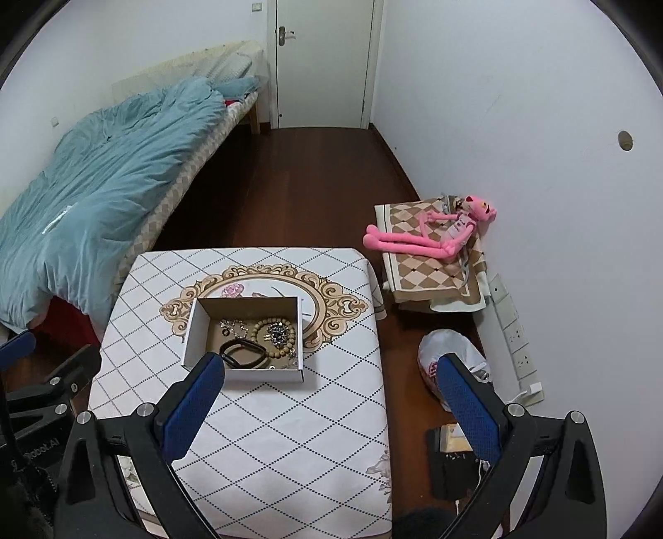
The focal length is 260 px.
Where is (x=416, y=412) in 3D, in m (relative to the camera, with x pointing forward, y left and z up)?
(0.753, -0.294, -0.443)

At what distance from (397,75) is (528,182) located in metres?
1.410

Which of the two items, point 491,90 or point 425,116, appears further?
point 425,116

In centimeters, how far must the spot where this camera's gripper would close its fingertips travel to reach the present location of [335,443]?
29.0

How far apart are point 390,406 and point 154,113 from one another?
2.130 m

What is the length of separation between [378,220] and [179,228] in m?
1.067

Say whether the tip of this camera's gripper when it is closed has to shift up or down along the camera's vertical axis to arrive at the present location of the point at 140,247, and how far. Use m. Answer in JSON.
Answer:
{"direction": "up", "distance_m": 0.135}

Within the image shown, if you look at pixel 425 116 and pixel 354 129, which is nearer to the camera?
pixel 425 116

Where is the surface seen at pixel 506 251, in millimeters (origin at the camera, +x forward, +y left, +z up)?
(678, -572, 100)

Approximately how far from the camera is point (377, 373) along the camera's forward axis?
403 millimetres

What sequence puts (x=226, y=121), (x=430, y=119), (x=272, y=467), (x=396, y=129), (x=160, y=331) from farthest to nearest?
(x=396, y=129) > (x=226, y=121) > (x=430, y=119) > (x=160, y=331) > (x=272, y=467)

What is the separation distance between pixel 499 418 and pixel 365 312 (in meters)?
0.409

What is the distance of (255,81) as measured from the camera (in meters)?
1.483

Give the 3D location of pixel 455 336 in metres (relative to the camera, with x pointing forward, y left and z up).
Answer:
(0.802, -0.438, -0.187)

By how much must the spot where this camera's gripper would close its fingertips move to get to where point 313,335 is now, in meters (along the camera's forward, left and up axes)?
(0.311, 0.029, -0.057)

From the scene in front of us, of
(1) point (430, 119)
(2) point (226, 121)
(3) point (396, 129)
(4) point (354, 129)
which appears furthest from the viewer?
(4) point (354, 129)

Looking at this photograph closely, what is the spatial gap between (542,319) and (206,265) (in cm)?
87.4

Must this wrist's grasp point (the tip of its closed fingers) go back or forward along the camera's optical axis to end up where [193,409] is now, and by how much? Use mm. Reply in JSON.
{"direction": "back", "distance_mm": 52}

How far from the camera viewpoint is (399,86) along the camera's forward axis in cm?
133.1

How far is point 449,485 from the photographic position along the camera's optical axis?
563 millimetres

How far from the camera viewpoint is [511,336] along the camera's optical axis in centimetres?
65.6

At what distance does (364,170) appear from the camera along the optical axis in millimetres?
1665

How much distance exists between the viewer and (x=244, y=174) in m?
1.571

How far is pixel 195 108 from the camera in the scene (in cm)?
95.1

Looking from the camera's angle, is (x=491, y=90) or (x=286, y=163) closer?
(x=491, y=90)

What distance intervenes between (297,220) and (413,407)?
1.030 m

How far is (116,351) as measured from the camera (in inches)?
14.80
